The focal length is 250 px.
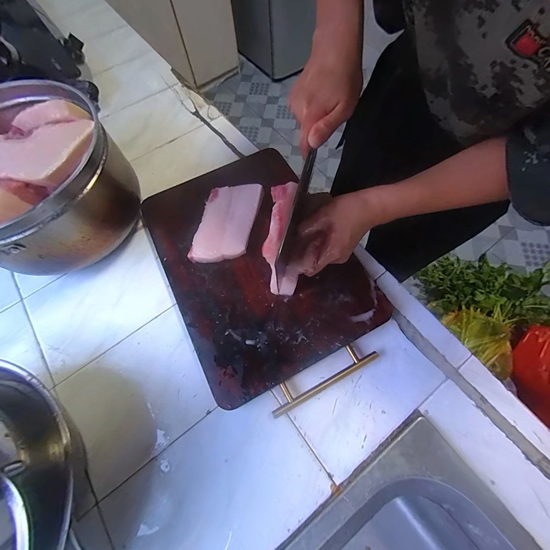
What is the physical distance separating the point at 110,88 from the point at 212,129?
269mm

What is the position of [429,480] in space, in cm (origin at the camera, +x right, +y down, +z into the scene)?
(17.1, 22.6, 27.9)

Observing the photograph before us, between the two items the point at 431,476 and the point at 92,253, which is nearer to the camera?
the point at 431,476

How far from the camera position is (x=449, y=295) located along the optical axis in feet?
3.22

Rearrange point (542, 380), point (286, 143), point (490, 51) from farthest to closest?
1. point (286, 143)
2. point (542, 380)
3. point (490, 51)

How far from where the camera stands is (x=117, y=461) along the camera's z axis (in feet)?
0.98

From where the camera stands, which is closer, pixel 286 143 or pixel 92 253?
pixel 92 253

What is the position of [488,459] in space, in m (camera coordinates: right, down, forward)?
(0.244, 0.211, 0.289)

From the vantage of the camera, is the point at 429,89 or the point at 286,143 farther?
the point at 286,143

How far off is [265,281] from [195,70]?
1708 mm

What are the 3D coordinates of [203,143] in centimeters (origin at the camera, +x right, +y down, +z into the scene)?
(-13.8, -25.5, 49.0)

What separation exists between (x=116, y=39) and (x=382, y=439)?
98.8 centimetres

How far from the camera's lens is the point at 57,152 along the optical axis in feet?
0.95

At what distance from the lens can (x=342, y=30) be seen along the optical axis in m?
0.26

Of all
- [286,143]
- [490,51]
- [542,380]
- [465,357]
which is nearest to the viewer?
[490,51]

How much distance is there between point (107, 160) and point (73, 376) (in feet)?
0.95

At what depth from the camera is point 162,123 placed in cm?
51.4

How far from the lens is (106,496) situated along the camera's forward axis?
0.29 metres

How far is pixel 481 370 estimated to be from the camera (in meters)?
0.32

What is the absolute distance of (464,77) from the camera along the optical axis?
0.23 m

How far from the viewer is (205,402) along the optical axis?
0.32 m

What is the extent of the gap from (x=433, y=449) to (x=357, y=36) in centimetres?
45.6

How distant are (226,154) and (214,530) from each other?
546mm
